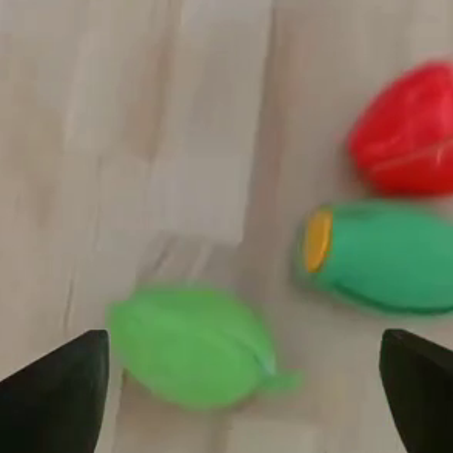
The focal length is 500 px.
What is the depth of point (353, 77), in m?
0.25
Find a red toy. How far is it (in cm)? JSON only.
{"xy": [427, 137], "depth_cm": 20.1}
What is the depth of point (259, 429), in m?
0.23
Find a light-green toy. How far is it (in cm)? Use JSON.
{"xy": [190, 339], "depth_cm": 18.8}
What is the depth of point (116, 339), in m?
0.19
